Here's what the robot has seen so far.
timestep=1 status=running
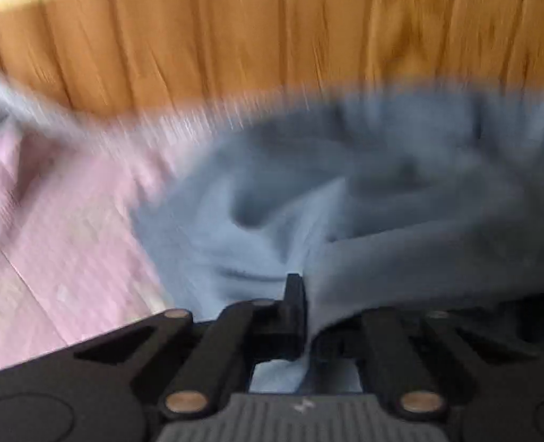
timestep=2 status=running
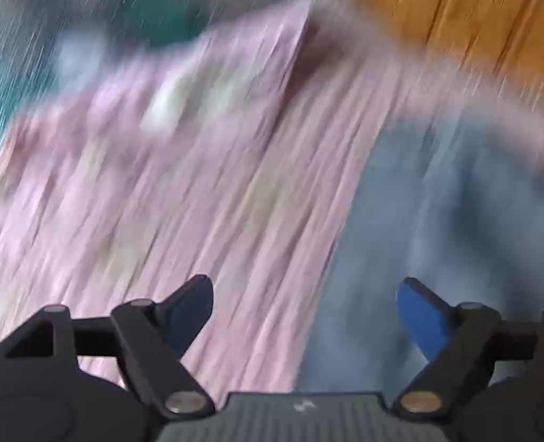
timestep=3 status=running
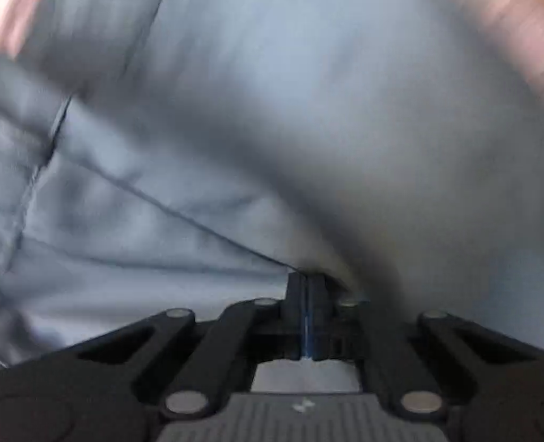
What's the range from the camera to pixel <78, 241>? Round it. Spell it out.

Fifteen centimetres

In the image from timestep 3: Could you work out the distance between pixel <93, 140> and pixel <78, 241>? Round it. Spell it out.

Four centimetres

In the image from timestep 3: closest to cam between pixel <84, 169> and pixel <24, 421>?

Pixel <24, 421>

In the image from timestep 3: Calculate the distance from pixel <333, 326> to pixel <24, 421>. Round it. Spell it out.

Eight centimetres

